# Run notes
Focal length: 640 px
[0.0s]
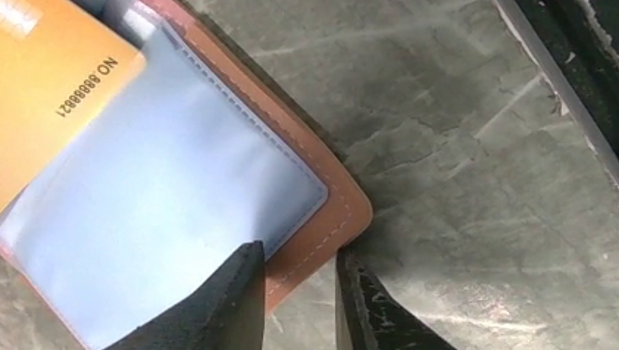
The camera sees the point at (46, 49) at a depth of 5.8 inches.
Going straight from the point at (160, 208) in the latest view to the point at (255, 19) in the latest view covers 2.2 inches.
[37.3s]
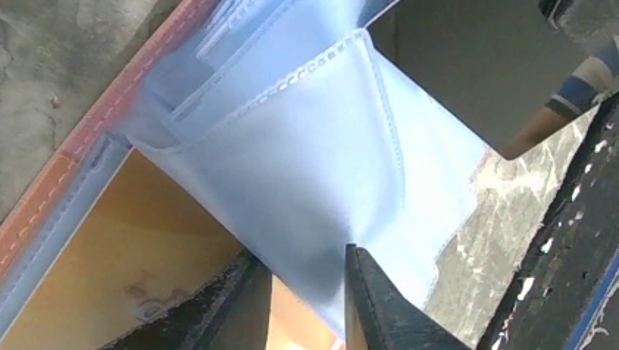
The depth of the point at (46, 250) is 4.9 inches.
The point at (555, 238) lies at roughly 9.5 inches from the camera.
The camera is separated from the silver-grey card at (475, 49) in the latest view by 5.7 inches.
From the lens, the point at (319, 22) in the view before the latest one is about 5.1 inches away.
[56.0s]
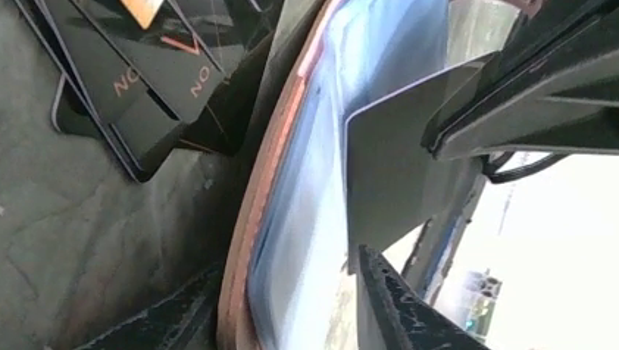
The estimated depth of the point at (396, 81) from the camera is 8.0 inches.
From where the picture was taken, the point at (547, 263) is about 70.7 inches away.
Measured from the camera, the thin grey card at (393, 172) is 8.4 inches away.
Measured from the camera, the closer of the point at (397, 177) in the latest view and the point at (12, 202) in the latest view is the point at (12, 202) in the latest view.
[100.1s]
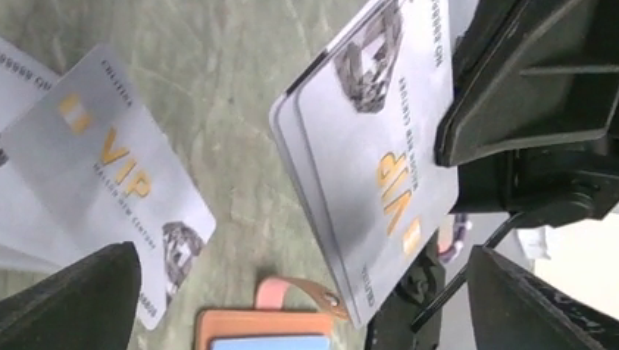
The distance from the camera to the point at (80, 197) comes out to 7.8 inches.
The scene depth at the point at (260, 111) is 12.2 inches.
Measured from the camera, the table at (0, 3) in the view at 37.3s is 4.1 inches away.
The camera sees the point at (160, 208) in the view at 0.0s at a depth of 6.4 inches.
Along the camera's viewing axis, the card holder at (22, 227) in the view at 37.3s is 4.7 inches out.
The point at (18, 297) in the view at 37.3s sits 4.9 inches from the camera.
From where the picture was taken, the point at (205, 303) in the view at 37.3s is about 4.1 inches away.
